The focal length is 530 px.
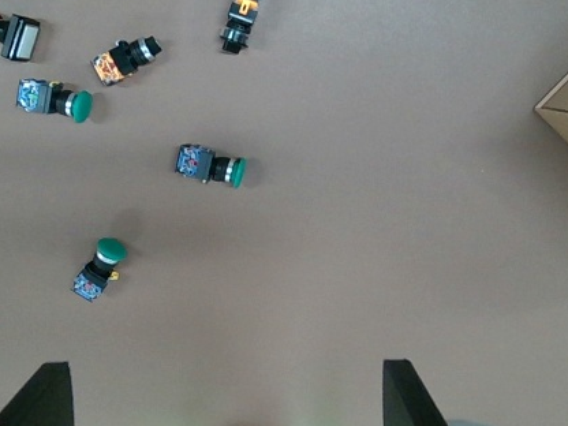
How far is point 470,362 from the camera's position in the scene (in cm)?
72.2

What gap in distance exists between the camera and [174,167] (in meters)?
0.643

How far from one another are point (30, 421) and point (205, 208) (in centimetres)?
53.9

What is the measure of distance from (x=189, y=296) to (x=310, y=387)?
20.6cm

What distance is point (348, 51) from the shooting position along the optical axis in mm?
608

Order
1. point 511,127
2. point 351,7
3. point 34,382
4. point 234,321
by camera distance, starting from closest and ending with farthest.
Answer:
point 34,382
point 351,7
point 511,127
point 234,321

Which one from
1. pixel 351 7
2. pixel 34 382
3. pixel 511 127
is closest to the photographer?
pixel 34 382

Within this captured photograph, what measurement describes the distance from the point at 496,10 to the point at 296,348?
48.4 centimetres

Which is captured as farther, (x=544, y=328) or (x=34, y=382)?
(x=544, y=328)

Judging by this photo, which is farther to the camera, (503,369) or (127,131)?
(503,369)

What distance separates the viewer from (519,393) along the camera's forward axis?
73.6cm

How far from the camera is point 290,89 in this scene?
61.9 centimetres

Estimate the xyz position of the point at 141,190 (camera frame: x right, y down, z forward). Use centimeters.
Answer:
(-17.8, -2.8, 65.1)

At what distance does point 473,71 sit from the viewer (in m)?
0.616

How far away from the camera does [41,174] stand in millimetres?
643

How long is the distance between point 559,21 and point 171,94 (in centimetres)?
45.7

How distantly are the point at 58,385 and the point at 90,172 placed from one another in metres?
0.542

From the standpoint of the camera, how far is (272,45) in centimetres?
60.5

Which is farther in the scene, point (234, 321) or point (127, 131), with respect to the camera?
point (234, 321)

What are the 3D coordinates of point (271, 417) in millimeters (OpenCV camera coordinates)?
(-19, 279, 743)

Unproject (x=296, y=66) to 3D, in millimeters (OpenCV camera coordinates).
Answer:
(15, -173, 612)

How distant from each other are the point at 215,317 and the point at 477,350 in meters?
0.348

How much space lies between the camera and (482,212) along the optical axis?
0.665 metres
